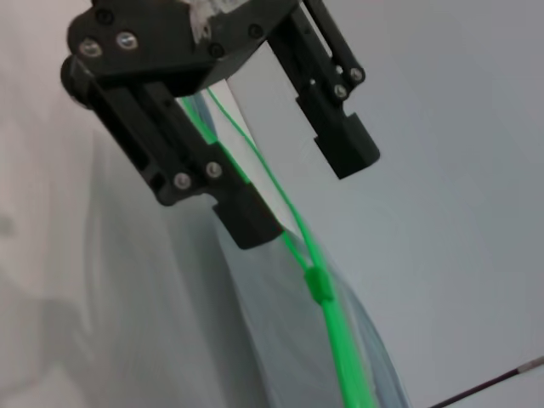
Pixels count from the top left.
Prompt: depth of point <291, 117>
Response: Maybe 0.533 m.

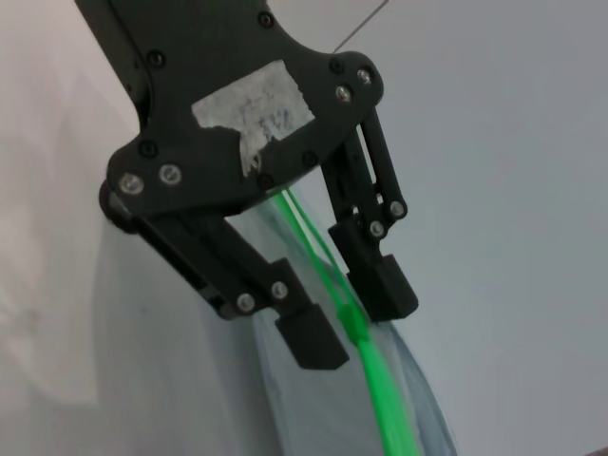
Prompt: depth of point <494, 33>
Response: Maybe 0.464 m.

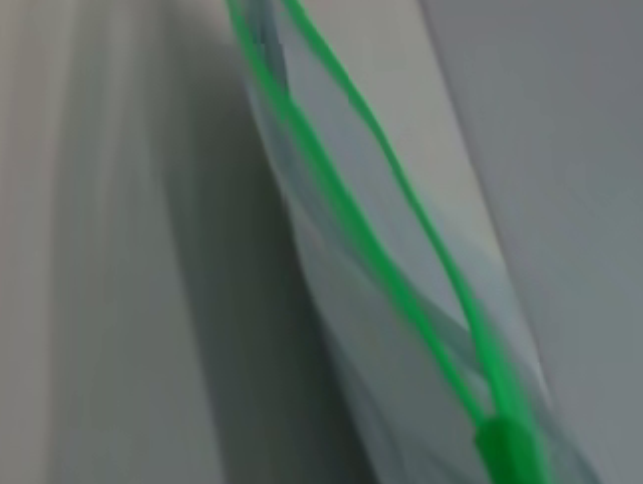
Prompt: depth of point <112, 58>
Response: Maybe 0.300 m.

